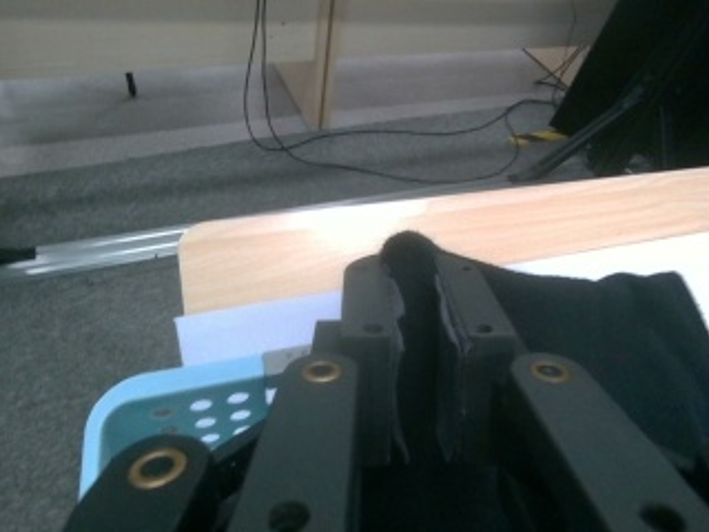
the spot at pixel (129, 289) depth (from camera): 110cm
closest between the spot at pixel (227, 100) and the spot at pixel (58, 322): the spot at pixel (58, 322)
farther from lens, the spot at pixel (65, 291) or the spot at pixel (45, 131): the spot at pixel (45, 131)
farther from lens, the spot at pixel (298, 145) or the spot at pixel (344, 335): the spot at pixel (298, 145)
